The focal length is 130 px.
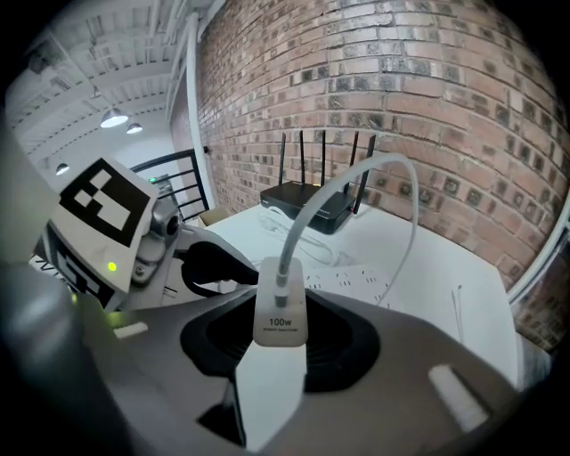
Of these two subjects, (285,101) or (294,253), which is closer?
(294,253)

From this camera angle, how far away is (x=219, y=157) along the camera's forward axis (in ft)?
3.76

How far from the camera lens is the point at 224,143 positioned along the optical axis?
3.184ft

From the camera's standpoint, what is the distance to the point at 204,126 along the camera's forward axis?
1.16 m

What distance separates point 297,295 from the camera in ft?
0.27

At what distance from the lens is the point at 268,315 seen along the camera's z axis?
0.07 metres

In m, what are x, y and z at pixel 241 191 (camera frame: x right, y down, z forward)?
(-0.349, -0.273, 1.071)

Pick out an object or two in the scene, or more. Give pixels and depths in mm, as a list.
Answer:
- charger (279, 308): 75 mm

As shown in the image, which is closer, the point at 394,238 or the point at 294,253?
the point at 294,253

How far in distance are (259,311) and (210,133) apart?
1.59m

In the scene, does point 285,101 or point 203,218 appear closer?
point 285,101

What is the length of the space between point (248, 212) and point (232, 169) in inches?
33.56

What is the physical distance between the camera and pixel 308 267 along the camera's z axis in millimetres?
220

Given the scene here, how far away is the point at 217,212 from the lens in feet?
4.57

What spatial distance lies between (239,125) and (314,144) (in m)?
0.60

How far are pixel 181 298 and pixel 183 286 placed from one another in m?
0.01

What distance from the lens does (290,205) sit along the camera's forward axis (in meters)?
0.33

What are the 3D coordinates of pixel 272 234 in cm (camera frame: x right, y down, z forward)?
(-2.6, 2.2, 29.8)
